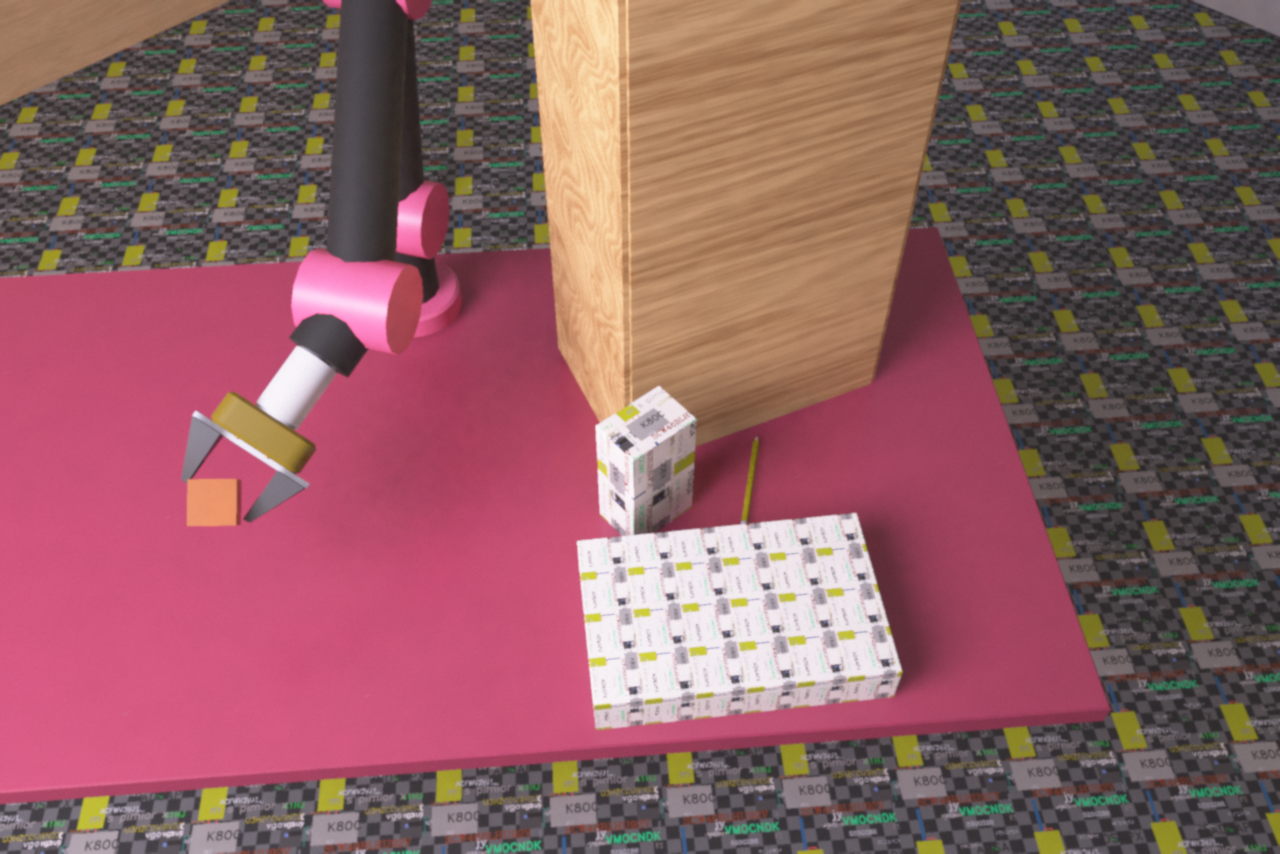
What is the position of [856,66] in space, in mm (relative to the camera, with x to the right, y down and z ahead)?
(197, -329, 1071)

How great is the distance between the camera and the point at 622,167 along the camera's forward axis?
1046 millimetres

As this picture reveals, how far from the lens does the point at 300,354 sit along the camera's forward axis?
1156 millimetres

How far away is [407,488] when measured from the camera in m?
1.370

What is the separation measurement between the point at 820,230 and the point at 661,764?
1.162m

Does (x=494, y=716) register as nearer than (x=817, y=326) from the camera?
Yes

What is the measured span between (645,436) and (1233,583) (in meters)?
1.598

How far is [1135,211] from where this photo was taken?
2980 mm

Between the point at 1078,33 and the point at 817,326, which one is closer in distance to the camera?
the point at 817,326

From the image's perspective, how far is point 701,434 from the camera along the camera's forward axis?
1.395 metres

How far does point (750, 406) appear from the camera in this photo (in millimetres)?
1396

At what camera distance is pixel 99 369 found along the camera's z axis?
58.60 inches

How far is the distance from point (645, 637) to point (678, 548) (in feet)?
0.369

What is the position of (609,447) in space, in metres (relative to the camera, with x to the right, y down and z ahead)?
(-0.032, 0.021, 1.223)

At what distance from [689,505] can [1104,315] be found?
5.822ft

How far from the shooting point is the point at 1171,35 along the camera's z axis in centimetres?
348.2

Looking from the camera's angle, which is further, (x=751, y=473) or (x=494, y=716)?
(x=751, y=473)

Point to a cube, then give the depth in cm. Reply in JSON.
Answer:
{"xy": [214, 502], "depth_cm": 112.6}
